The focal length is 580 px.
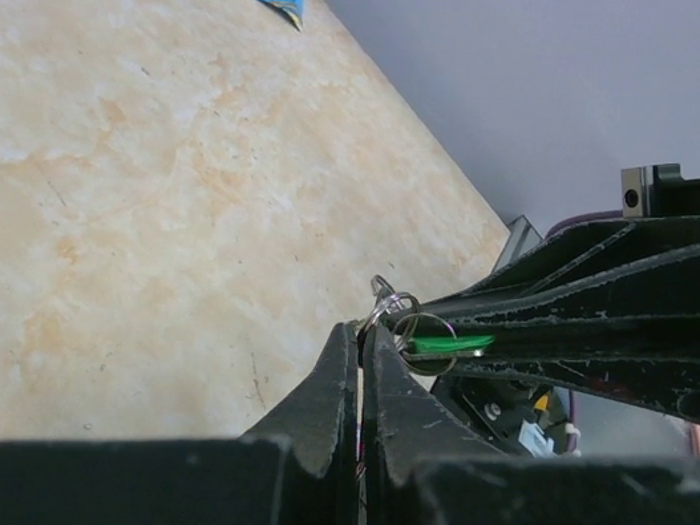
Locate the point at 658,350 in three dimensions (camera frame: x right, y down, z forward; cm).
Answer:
(7.5, 2.1, 13.7)

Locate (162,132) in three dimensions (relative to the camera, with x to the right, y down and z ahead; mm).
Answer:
(-122, -85, 377)

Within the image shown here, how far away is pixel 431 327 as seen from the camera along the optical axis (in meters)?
0.158

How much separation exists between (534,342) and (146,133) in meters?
0.298

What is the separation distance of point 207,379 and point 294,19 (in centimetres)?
44.7

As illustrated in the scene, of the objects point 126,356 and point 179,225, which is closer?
point 126,356

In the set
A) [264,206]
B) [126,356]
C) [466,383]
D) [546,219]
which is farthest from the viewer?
[546,219]

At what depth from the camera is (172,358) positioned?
290 mm

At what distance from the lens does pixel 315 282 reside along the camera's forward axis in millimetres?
401

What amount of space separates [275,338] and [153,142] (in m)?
0.146

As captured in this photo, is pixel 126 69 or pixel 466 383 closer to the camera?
pixel 126 69

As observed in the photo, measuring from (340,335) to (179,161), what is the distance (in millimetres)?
270

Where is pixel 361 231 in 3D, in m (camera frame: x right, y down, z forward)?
(0.010, -0.025, 0.479)

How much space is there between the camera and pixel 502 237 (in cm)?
69.7

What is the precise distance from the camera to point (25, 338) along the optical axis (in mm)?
247

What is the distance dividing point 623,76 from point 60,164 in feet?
1.986

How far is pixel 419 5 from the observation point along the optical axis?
71.0 centimetres

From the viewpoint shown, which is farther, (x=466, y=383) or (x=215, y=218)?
(x=466, y=383)

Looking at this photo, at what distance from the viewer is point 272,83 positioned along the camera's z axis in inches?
20.14

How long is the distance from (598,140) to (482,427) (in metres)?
0.430

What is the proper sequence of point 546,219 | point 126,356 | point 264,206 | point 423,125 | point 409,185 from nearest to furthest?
point 126,356
point 264,206
point 409,185
point 423,125
point 546,219

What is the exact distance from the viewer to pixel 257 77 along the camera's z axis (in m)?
0.498

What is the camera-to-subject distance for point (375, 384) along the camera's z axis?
104 millimetres
